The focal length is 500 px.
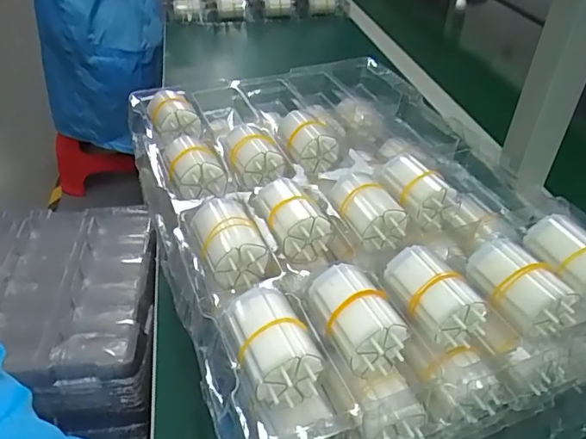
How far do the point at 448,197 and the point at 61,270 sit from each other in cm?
55.2

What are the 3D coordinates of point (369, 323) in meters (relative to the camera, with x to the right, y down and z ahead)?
(0.041, 0.055, 0.264)

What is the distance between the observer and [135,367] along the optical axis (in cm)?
57.5

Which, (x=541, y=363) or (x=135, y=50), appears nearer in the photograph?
(x=541, y=363)

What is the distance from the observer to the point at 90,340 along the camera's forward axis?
617 millimetres

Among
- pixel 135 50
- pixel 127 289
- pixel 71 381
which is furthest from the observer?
pixel 135 50

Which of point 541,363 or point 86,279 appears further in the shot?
point 86,279

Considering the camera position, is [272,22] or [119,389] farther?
[272,22]

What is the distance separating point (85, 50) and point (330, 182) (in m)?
1.411

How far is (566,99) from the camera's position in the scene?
0.512 meters

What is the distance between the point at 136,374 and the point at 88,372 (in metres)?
0.054

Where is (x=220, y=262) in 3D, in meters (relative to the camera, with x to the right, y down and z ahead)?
(-0.046, 0.027, 0.315)

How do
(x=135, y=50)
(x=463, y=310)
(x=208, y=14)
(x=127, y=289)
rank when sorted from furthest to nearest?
(x=135, y=50) > (x=208, y=14) > (x=127, y=289) > (x=463, y=310)

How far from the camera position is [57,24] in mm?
1528

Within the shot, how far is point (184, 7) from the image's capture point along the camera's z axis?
1.119m

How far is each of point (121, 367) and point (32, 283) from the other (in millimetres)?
219

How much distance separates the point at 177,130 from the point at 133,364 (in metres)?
0.291

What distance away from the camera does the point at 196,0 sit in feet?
3.699

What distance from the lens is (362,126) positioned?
1.774ft

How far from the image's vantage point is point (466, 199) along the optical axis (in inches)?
16.56

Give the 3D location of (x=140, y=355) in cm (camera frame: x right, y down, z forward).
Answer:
(-18.2, 16.2, 59.2)

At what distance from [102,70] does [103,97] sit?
8.7 cm

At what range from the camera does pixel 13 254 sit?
0.719m
